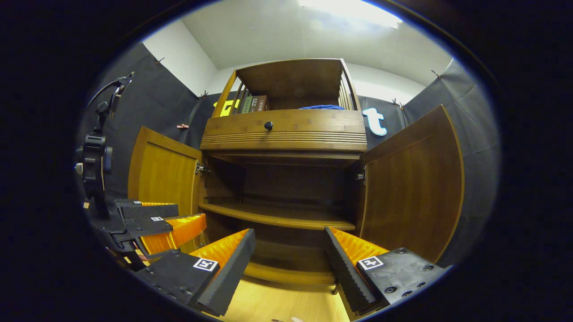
How far does the camera sit from the spot at <282, 120>? Use cm. Roughly is fine. Just the number.
=> 41
the spot at <374, 151> further than 13 cm from cam
=> yep
How far into the scene is the spot at <221, 72>, counting from the camera? Use cm. Roughly is fine. Just the number.
=> 160
What distance is there between the spot at <295, 211> and the spot at <265, 217>? Use cm. Roughly is fine. Just the number.
=> 18
